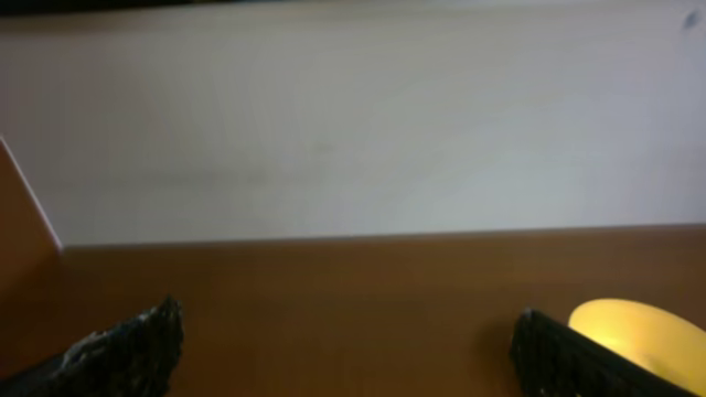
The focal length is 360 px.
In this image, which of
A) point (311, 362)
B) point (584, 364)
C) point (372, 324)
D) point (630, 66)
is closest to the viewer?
point (584, 364)

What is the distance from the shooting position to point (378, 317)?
473 mm

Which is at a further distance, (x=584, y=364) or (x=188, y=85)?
(x=188, y=85)

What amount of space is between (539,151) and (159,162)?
635 millimetres

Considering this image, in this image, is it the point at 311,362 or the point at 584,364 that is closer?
the point at 584,364

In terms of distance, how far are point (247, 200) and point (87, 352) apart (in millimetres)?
581

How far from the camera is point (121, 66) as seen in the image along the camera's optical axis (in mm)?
536

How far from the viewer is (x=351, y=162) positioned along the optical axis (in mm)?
598

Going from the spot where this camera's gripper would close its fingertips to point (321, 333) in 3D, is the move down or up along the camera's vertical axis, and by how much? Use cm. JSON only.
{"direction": "down", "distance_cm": 13.6}

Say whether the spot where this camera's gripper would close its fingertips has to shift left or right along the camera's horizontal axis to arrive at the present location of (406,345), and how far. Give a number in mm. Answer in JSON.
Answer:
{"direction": "right", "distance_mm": 65}

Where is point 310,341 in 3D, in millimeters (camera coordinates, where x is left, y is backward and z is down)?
(53, -441, 176)

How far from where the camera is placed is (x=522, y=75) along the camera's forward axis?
53.5cm

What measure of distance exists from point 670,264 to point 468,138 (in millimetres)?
360

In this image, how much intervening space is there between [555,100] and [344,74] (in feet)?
1.076

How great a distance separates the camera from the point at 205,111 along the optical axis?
22.21 inches

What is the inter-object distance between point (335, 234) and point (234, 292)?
0.206m

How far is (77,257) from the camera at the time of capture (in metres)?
0.641

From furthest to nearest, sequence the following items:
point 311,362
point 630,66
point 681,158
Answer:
point 681,158
point 630,66
point 311,362

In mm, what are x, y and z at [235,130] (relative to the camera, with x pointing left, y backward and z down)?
(190, -577, -111)

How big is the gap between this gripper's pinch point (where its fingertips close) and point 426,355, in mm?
362

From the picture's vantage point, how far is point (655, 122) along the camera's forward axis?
1.846 feet

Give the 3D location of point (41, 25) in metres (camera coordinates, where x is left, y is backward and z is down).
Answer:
(0.452, -0.514, -0.251)

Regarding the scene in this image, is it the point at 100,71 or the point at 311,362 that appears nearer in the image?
the point at 311,362

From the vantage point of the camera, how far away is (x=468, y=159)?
592 millimetres

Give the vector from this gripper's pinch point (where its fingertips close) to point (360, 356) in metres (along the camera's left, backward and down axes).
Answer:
(-0.009, -0.322, 0.150)

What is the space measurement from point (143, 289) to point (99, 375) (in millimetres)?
567

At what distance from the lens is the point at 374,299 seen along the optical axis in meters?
0.505
